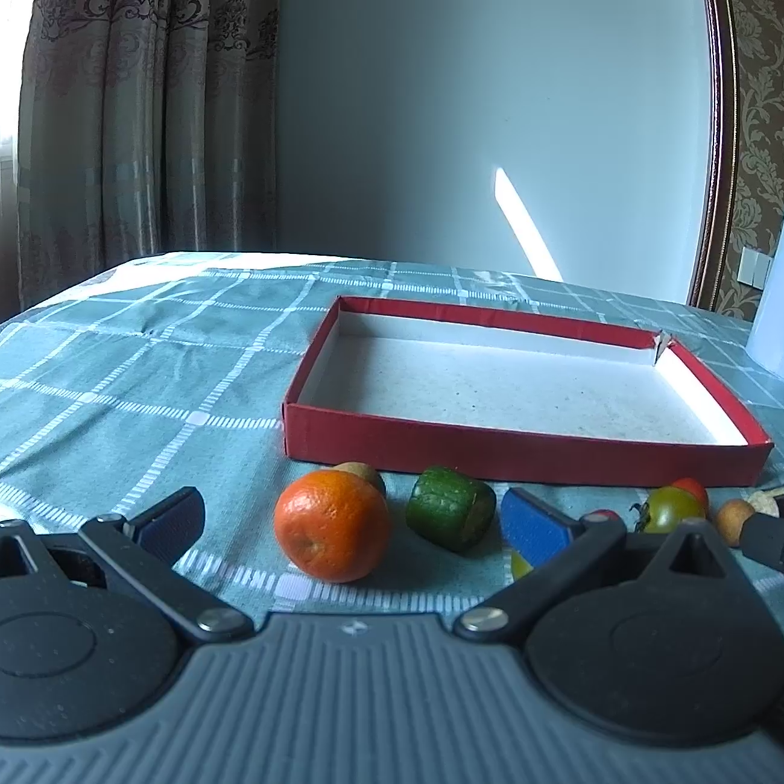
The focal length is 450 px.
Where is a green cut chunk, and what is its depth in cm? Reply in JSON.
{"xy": [451, 508], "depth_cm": 17.4}
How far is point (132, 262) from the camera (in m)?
0.64
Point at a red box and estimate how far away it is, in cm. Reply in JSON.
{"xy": [523, 448], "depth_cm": 20.8}
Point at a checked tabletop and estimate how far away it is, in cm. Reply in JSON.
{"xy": [96, 386], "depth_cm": 28.7}
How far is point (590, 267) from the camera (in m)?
1.03
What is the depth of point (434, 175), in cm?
111.0
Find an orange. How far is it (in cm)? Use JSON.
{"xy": [331, 534], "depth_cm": 14.9}
